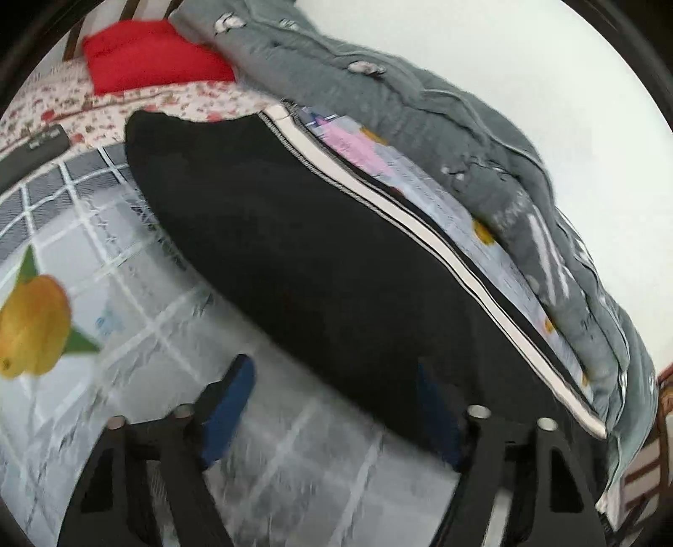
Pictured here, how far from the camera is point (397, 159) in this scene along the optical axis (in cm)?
36.5

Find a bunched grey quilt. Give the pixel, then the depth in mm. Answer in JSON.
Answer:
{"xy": [484, 139], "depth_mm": 360}

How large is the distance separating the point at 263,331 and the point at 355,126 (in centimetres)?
37.6

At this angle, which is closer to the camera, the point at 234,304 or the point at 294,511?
the point at 294,511

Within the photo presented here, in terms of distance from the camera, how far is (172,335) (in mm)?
93

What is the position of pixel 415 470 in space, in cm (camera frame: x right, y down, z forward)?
(4.4, 9.3, 10.8)

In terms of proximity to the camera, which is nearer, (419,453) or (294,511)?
(294,511)

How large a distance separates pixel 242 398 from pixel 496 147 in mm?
539

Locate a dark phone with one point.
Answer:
(30, 152)

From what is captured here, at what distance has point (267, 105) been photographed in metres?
0.32

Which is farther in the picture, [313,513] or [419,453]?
[419,453]

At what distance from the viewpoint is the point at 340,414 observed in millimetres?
111

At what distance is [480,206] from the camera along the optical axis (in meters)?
0.37

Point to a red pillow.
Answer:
(147,59)

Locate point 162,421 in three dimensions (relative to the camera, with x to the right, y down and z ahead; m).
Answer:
(-0.051, 0.039, 0.059)

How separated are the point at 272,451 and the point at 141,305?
0.273 feet

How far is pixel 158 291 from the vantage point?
0.10m

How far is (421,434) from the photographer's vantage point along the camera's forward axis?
0.381 feet

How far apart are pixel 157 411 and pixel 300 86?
0.48 metres

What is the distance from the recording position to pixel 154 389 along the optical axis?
77mm

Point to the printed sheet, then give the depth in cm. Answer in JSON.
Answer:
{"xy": [126, 337], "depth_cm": 8.1}
